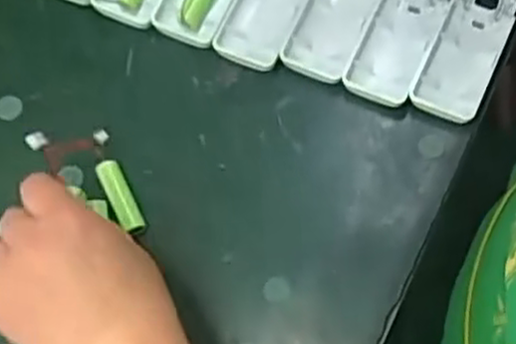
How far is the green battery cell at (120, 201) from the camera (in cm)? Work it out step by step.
Edges: (103, 160), (137, 233)
Actual span ≈ 5.2 cm
Apparent span = √((137 − 103)² + (233 − 160)²) = 81 px
Focal length ≈ 750 px
Depth = focal length × actual span / apparent span = 750 × 5.2 / 81 = 48.1 cm
